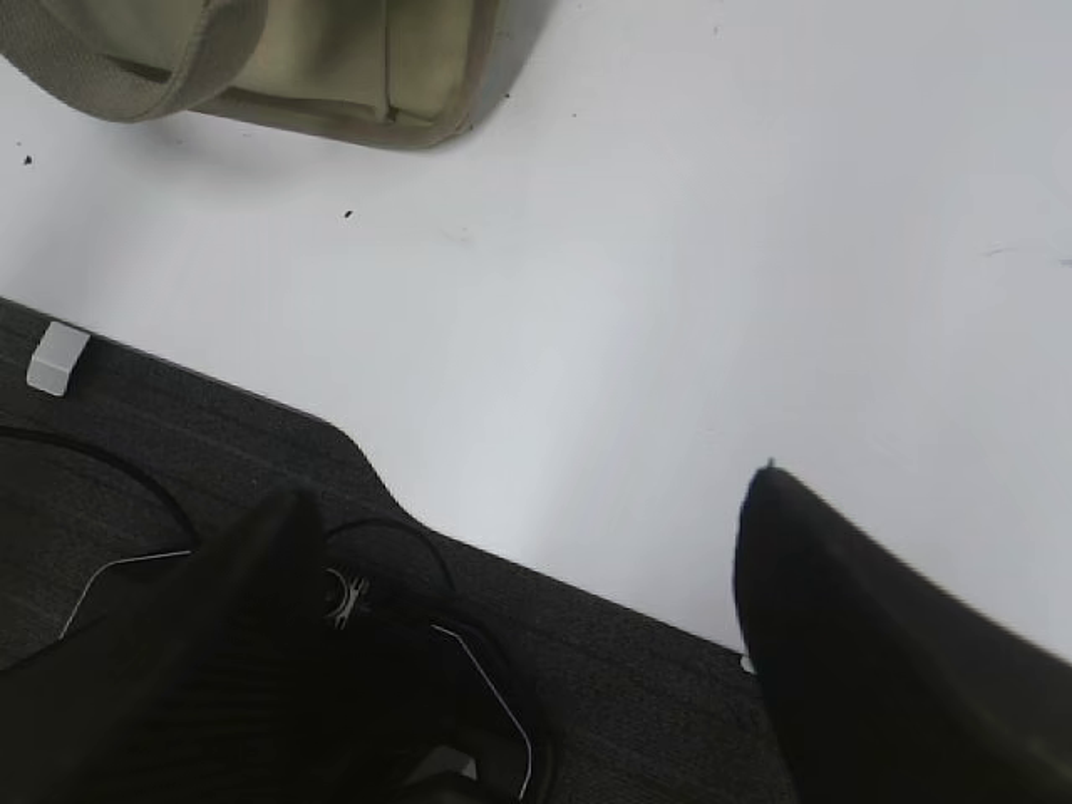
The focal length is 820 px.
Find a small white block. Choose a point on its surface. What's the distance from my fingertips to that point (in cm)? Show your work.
Where the fingertips would meet: at (531, 544), depth ≈ 12.1 cm
Small white block: at (61, 357), depth ≈ 110.2 cm
Forward = object depth - fingertip depth = 110.2 - 12.1 = 98.1 cm
Right of the fingertips ≈ -63.5 cm
Down from the fingertips ≈ -4.4 cm
Total distance = √(forward² + right² + down²) = √(98.1² + (-63.5)² + (-4.4)²) = 116.9 cm
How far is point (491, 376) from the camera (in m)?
0.33
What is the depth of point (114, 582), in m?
1.05
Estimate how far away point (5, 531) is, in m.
1.09
